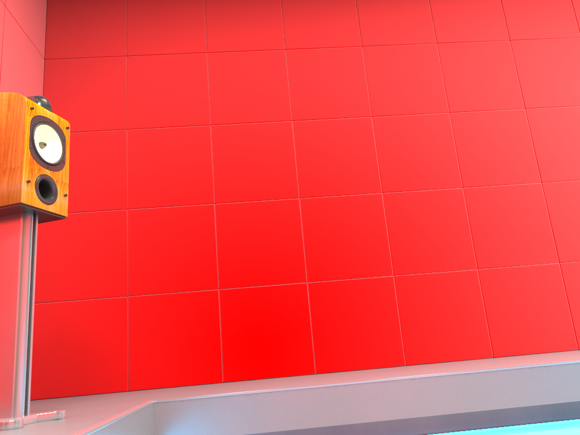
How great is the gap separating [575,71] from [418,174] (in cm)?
133

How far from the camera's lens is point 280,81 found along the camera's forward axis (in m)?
3.16

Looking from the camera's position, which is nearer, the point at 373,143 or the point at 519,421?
the point at 519,421

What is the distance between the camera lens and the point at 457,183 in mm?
3058

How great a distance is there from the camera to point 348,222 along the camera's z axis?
2953mm

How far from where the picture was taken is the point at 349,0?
335 cm

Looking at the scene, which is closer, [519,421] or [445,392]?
[445,392]

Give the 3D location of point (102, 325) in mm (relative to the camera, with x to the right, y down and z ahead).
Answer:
(-1015, 585, 2724)

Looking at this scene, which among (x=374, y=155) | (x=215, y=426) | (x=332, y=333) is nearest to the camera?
(x=215, y=426)

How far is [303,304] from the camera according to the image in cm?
281

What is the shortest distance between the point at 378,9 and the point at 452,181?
1.26 meters

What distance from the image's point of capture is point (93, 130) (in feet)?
9.86

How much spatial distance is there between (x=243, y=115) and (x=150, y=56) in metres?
0.71

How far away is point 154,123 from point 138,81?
12.0 inches

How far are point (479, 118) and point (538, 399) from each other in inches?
71.4

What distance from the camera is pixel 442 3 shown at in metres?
3.39

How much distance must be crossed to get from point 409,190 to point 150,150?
1.57 metres

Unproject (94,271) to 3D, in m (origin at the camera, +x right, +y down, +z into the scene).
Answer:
(-1.09, 0.30, 2.79)

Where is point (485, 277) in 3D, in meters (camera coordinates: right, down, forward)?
(1.14, 0.35, 2.92)

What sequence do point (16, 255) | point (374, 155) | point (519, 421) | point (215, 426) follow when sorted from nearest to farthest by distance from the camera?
point (16, 255)
point (215, 426)
point (519, 421)
point (374, 155)

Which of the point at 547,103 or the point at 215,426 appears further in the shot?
the point at 547,103

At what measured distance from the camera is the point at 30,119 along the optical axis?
5.29 ft

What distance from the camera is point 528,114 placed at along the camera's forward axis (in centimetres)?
321
